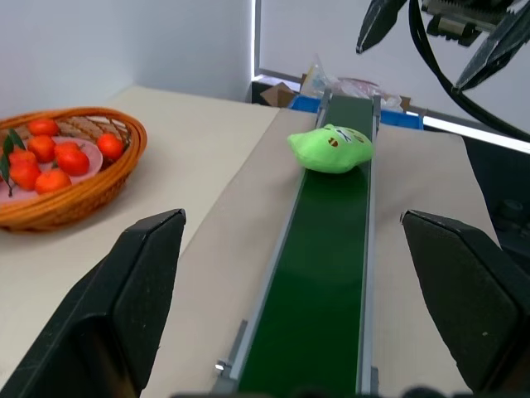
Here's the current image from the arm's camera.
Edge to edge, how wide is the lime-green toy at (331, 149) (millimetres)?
Approximately 62 millimetres.
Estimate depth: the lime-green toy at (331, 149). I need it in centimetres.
Approximately 37.4 centimetres.
